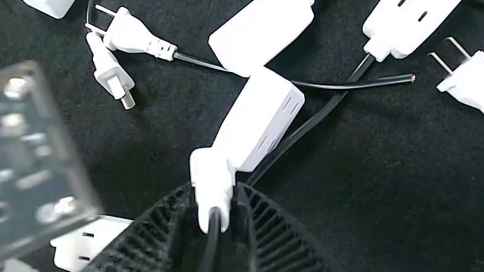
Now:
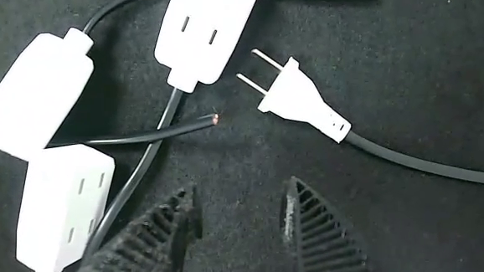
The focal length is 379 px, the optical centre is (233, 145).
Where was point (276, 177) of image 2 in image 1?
[438, 150]
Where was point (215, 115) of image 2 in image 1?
[413, 75]
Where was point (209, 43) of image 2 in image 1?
[418, 20]
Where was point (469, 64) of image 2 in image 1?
out of view
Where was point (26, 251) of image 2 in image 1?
[222, 146]
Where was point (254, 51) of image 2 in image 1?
[448, 38]
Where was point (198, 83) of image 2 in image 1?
[389, 55]
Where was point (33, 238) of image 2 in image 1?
[233, 136]
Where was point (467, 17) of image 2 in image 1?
out of view
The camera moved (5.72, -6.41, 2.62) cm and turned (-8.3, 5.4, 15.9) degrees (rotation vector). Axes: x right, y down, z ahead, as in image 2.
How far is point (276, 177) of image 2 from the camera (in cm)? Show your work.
Match in image 1: (438, 150)
Lens distortion: small
Without the rotation = (438, 150) rotated by (8.3, -5.4, -15.9) degrees = (384, 46)
Shift in y = 46 - 177 = -131 px
Pixels from centre = 46 - 145 = -99 px
Depth = (focal length · move down - pixels from centre · move ahead) / shift = (379 · (-6.41) - (-99) · 2.62) / (-131) = (-2429.39 - (-259.38)) / (-131) = -2170.01 / (-131) = 16.6 cm
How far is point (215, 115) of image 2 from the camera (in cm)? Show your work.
Match in image 1: (413, 75)
Lens distortion: small
Without the rotation = (413, 75) rotated by (8.3, -5.4, -15.9) degrees = (345, -22)
Shift in y = -22 - 115 = -137 px
Pixels from centre = -22 - 145 = -167 px
Depth = (focal length · move down - pixels from centre · move ahead) / shift = (379 · (-6.41) - (-167) · 2.62) / (-137) = (-2429.39 - (-437.54)) / (-137) = -1991.85 / (-137) = 14.5 cm
